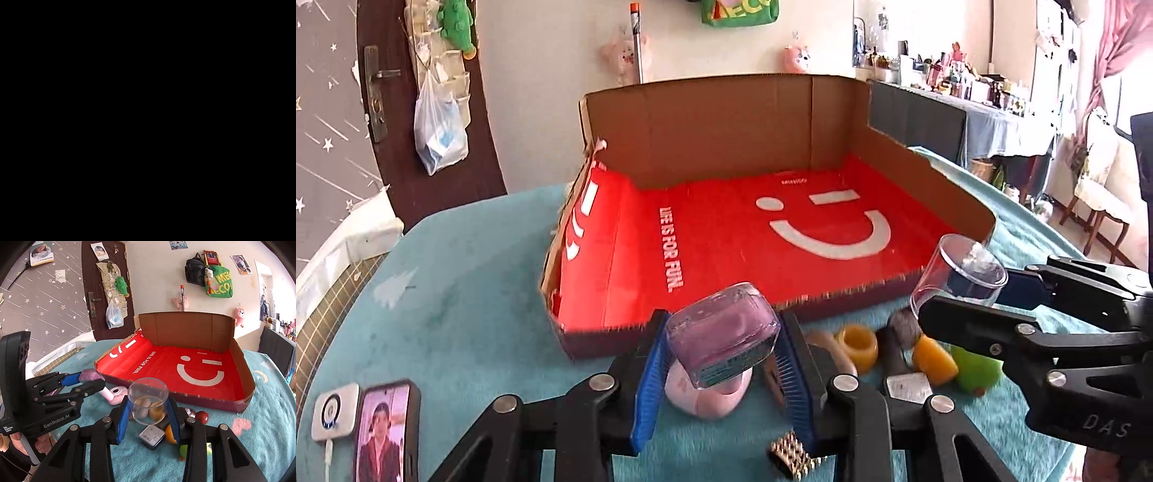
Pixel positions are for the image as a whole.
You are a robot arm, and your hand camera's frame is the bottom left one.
Operator: Need the closer of the spot at pixel (x=87, y=322) and the red box floor at pixel (x=185, y=359) to the camera.
Robot: The red box floor at pixel (x=185, y=359).
Operator: Straight-line distance, the red box floor at pixel (x=185, y=359) to the spot at pixel (x=177, y=461) (centimeters)?
Robot: About 28.6 cm.
Operator: Tell me: the spot at pixel (x=127, y=406) or the spot at pixel (x=178, y=401), which is nearer the camera?
Robot: The spot at pixel (x=127, y=406).
Operator: Which object lies further away from the lens, the spot at pixel (x=177, y=461) or the spot at pixel (x=159, y=277)?
Robot: The spot at pixel (x=159, y=277).
Operator: the spot at pixel (x=132, y=382) or the spot at pixel (x=139, y=282) nearer to camera
Robot: The spot at pixel (x=132, y=382).
Operator: I'd like to know the distance between the spot at pixel (x=127, y=406) and the spot at pixel (x=87, y=322). (Unit: centimeters)
Robot: About 92.6 cm.
